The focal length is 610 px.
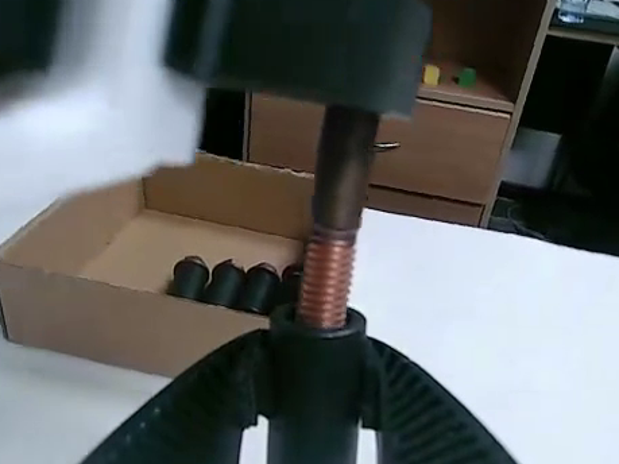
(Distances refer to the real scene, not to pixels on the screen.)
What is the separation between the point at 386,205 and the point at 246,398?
1.009 meters

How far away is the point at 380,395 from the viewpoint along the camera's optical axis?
111 millimetres

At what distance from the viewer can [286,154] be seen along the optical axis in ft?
3.640

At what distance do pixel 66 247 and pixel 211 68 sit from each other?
289 mm

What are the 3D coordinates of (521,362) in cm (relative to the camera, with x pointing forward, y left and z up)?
(32.0, -11.2, -6.9)

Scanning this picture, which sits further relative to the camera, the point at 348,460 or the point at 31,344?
the point at 31,344

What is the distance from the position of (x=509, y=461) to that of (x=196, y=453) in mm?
47

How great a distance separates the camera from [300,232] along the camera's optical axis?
0.396 meters

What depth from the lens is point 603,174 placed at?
1.503 meters

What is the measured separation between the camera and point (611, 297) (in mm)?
378

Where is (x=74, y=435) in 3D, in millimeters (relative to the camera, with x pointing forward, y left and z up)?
(257, 99, -85)

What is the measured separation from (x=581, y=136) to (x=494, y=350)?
1.349 metres

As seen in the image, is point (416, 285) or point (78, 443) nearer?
point (78, 443)

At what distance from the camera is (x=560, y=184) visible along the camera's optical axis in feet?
5.279

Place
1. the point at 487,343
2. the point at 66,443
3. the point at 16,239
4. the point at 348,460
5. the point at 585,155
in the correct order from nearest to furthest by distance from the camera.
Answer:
the point at 348,460
the point at 66,443
the point at 16,239
the point at 487,343
the point at 585,155

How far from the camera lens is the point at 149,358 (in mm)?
285

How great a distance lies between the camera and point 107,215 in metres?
0.368

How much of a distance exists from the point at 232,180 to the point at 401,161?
708 mm

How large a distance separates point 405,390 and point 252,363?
0.030m

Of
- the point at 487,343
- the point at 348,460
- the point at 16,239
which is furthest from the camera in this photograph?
the point at 487,343

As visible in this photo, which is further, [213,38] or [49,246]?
[49,246]

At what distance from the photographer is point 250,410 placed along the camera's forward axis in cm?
11.2

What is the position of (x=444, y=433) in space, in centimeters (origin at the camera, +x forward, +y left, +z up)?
(9.8, -2.2, -3.3)
